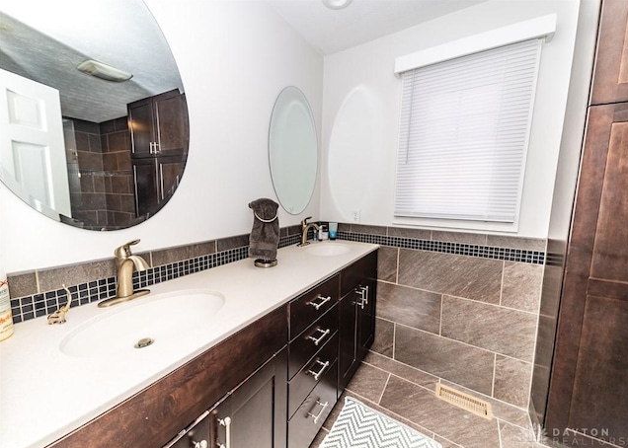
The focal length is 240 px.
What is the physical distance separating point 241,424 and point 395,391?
4.14 ft

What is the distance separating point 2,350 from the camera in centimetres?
61

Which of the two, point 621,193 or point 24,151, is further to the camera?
point 621,193

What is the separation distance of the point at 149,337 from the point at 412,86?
2096 millimetres

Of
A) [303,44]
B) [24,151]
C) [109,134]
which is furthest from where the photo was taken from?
[303,44]

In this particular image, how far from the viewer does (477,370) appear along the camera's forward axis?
1621mm

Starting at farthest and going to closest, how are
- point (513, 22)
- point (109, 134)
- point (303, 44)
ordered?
point (303, 44)
point (513, 22)
point (109, 134)

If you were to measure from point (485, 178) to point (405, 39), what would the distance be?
3.76ft

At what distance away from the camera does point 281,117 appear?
174 centimetres

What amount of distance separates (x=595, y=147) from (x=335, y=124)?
5.20 ft

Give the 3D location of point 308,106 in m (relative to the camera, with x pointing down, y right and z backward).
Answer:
(-0.97, -0.04, -1.99)

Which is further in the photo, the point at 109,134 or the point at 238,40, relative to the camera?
the point at 238,40

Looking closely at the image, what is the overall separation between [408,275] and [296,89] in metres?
1.66

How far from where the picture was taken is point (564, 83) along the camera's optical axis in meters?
1.32

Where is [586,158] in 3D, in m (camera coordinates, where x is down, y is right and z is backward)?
(-0.29, 1.20, -1.06)

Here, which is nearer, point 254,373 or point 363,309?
point 254,373

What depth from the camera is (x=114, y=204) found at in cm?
94

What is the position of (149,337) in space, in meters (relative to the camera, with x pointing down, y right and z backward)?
(0.41, -0.59, -0.87)

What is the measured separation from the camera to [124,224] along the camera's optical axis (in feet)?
3.18

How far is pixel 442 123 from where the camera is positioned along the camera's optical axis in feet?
5.43

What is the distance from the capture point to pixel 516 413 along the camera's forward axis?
1.46 metres

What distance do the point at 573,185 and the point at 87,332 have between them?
2020 millimetres

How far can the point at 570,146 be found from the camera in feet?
3.94
